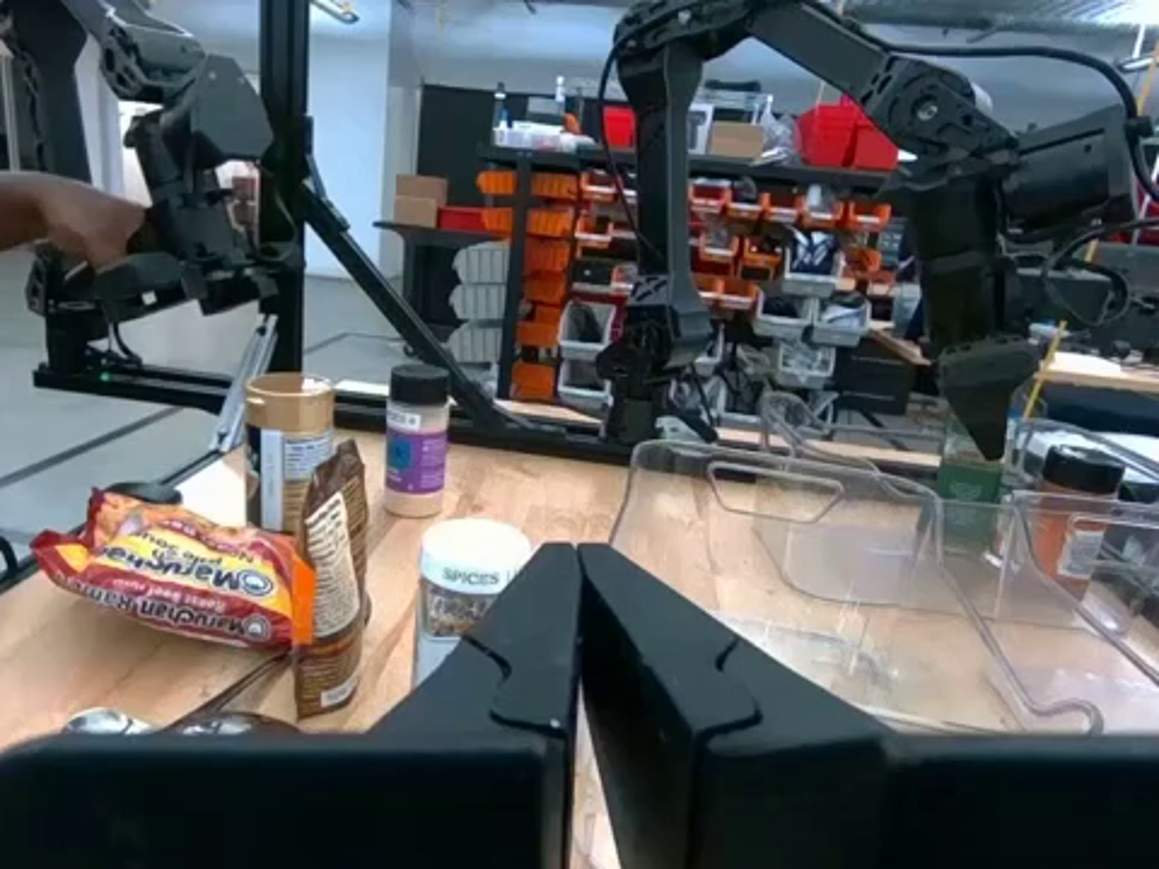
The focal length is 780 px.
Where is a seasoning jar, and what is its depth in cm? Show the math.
Location: (421, 382)
Opposite edges: (415, 515), (418, 366)
Apparent size = √((418 - 415)² + (515 - 366)²) = 149 px
Physical size ≈ 11.6 cm
Depth = focal length · physical size / apparent size = 780 · 11.6 / 149 = 60.7 cm
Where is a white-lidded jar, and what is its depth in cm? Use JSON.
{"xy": [474, 556], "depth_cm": 31.6}
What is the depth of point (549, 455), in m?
0.77
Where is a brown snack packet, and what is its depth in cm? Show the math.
Location: (334, 517)
Opposite edges: (329, 711), (338, 446)
Apparent size = √((338 - 329)² + (711 - 446)²) = 265 px
Physical size ≈ 12.8 cm
Depth = focal length · physical size / apparent size = 780 · 12.8 / 265 = 37.7 cm
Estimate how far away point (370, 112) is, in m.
4.76
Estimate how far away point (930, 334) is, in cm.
57.0
